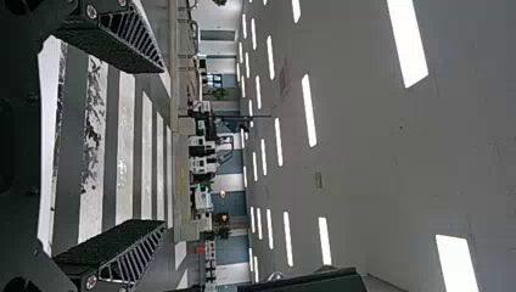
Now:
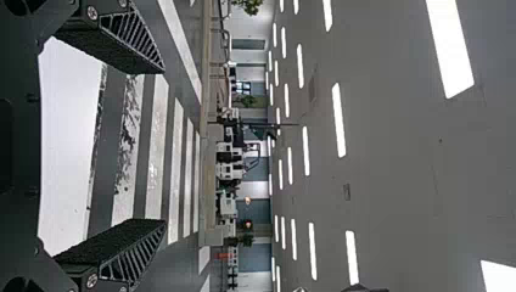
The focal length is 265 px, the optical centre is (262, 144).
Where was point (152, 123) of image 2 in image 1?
[119, 118]
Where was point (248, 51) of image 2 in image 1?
[218, 43]
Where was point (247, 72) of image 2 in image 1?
[218, 64]
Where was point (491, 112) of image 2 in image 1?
[442, 100]
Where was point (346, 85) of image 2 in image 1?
[315, 76]
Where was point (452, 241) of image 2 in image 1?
[412, 220]
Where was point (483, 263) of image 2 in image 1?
[438, 237]
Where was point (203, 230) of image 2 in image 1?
[178, 225]
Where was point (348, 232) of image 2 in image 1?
[321, 219]
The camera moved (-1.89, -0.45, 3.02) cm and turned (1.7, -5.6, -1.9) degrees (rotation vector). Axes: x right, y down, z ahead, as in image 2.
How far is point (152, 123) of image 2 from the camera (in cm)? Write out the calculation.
Match in image 1: (119, 118)
Lens distortion: small
With the camera's turn undone = (119, 118) rotated by (-1.7, 5.6, 1.9) degrees = (152, 123)
Shift in x = 152 - 152 = 0 px, too small to triangulate
Estimated depth ~ 314.6 cm
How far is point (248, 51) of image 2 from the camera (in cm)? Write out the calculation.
Match in image 1: (218, 43)
Lens distortion: small
With the camera's turn undone = (218, 43) rotated by (-1.7, 5.6, 1.9) degrees = (248, 52)
Shift in y = 52 - 51 = 1 px, too small to triangulate
Estimated depth ~ 1283.9 cm
